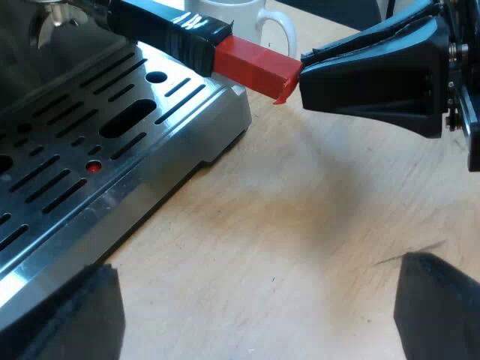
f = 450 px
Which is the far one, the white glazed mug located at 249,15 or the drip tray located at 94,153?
The white glazed mug, it's more distant.
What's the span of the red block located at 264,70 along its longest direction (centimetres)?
It comes to about 4.6 cm.
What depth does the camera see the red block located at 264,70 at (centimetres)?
Looks like 23.2 cm.
